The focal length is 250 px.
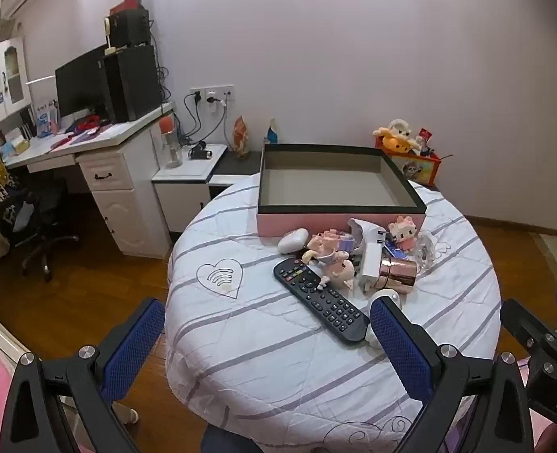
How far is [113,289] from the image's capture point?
109.3 cm

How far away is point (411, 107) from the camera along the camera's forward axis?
3.634 feet

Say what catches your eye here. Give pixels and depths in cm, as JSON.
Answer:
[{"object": "table", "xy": [271, 373], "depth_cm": 22.9}]

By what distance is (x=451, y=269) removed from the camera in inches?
13.00

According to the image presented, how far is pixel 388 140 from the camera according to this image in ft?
3.398

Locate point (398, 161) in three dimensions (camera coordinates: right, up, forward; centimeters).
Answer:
(58.7, 31.2, 108.2)

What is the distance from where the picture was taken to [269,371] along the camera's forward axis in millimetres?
231

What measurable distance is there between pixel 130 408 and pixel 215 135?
1.440 m

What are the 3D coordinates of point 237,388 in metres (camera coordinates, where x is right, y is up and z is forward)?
(-0.041, -0.171, 0.219)

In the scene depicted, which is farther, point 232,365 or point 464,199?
point 464,199

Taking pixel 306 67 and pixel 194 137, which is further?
pixel 194 137

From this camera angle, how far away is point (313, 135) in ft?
4.244

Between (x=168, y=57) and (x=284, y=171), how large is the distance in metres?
1.115

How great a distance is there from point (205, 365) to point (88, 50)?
1853 millimetres

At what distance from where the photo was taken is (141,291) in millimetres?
1102

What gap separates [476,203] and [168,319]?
6.587 ft

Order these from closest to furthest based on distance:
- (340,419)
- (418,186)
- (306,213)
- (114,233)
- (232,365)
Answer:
(340,419)
(232,365)
(306,213)
(418,186)
(114,233)

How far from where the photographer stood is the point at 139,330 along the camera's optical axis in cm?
8.0
